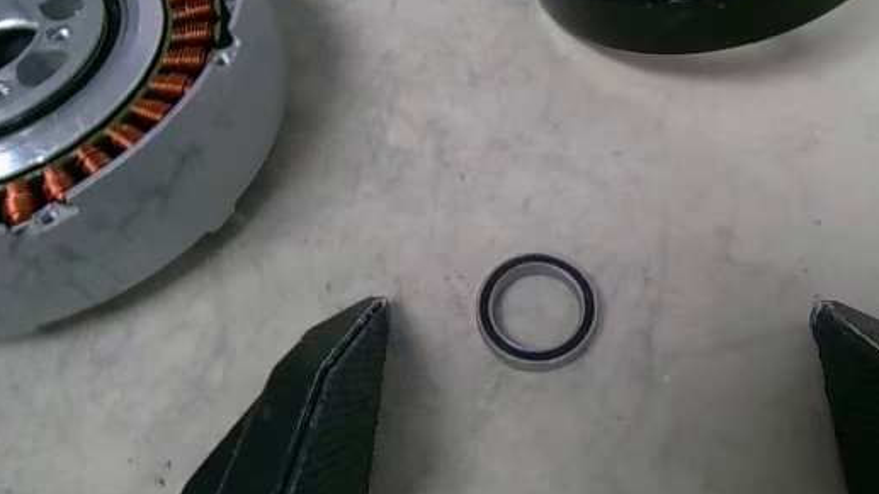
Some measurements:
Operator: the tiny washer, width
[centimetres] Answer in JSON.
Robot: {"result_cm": 1.9}
